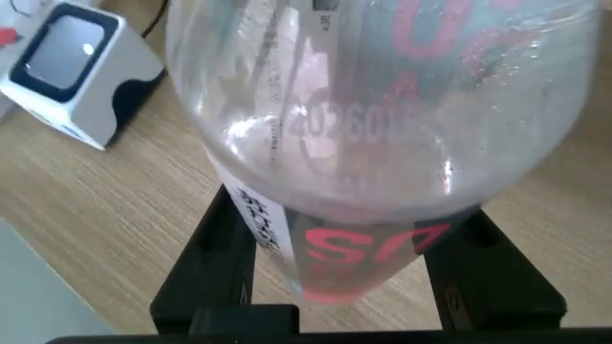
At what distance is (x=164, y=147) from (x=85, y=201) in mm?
85

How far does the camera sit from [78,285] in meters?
0.252

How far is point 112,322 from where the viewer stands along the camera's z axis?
0.774 feet

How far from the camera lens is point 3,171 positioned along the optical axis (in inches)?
12.15

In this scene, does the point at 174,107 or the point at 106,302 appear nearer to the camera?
the point at 106,302

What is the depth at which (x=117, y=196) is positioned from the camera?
0.918ft

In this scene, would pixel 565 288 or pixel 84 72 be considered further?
pixel 84 72

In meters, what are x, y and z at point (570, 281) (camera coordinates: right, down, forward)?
(0.176, 0.073, 0.203)

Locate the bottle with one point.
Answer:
(383, 114)

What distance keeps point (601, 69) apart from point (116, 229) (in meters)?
0.442

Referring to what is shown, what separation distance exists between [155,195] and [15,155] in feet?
0.566

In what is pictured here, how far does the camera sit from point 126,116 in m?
0.301

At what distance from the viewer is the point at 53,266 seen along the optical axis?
0.857 ft

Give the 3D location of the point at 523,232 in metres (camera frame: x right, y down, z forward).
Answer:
(0.156, 0.044, 0.220)

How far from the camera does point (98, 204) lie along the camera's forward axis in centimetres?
27.9

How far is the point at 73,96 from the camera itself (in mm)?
257

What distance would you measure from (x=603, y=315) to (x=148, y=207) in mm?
339
